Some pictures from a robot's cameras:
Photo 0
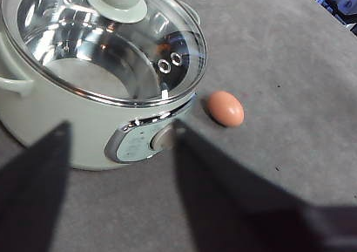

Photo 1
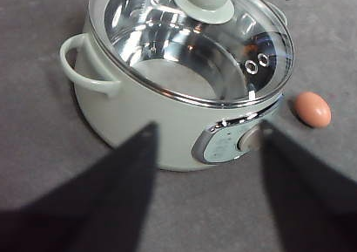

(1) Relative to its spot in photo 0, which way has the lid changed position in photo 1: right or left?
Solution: right
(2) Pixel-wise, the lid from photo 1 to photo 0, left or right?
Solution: left
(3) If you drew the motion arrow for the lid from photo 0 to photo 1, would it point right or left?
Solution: right
